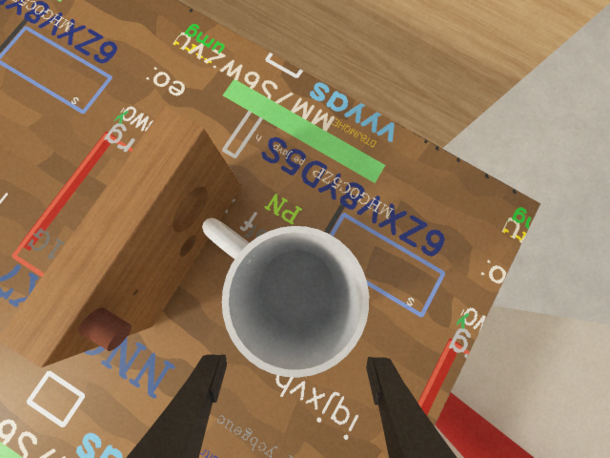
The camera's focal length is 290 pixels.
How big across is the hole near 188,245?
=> 1.8 cm.
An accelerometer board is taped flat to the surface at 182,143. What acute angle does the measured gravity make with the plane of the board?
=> 90 degrees.
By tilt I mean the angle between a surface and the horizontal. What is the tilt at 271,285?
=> 0 degrees.
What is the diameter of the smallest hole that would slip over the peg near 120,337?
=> 1.4 cm.
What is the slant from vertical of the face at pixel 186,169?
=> 0 degrees.
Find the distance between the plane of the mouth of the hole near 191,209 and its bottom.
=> 0.6 cm.
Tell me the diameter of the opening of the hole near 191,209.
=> 3.3 cm.
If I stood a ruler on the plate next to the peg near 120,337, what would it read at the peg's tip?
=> 1.7 cm.
